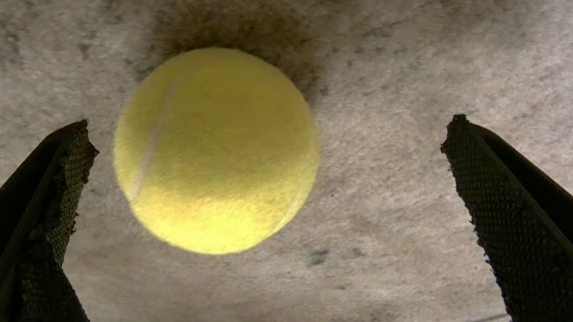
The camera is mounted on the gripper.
Please report the distance between the lens and the tennis ball near (x=215, y=150). Answer in cm.
Answer:
12.7cm
Please report the distance between the lens and the spot at pixel (x=180, y=266). Answer in cm.
Answer:
29.9cm
Please report the distance between the lens and the spot at pixel (x=220, y=119). Answer in cm.
Answer:
12.7cm
Please report the distance between the lens and the spot at pixel (x=88, y=68). Answer in cm.
Answer:
16.0cm
